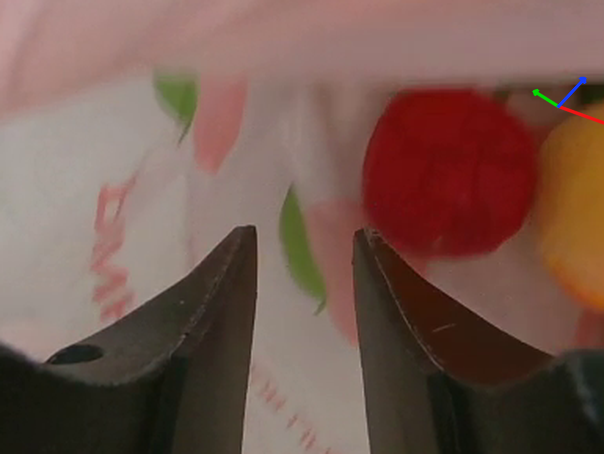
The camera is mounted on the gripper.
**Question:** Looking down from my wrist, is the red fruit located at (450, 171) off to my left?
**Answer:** No.

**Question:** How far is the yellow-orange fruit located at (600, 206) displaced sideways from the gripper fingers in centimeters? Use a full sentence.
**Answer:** To line the gripper up with the yellow-orange fruit located at (600, 206), it needs to move 10.4 cm right.

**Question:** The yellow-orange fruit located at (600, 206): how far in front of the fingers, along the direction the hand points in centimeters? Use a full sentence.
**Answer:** The approach depth from the fingertips to the yellow-orange fruit located at (600, 206) is about 4.6 cm.

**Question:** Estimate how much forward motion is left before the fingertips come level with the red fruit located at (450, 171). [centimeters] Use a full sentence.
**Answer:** The approach depth from the fingertips to the red fruit located at (450, 171) is about 6.3 cm.

